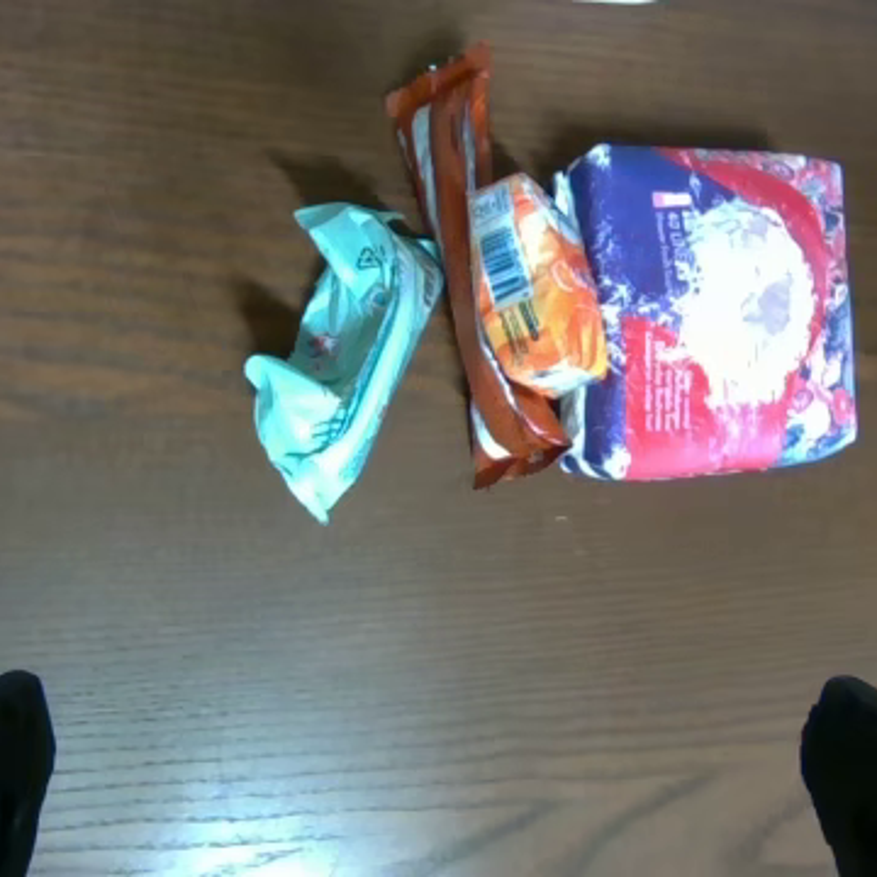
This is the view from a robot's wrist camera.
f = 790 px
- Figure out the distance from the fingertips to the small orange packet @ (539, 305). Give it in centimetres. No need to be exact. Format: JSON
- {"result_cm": 20}
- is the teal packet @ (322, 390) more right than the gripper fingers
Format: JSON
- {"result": false}
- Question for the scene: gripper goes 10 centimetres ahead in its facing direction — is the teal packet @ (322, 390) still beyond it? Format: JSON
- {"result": true}
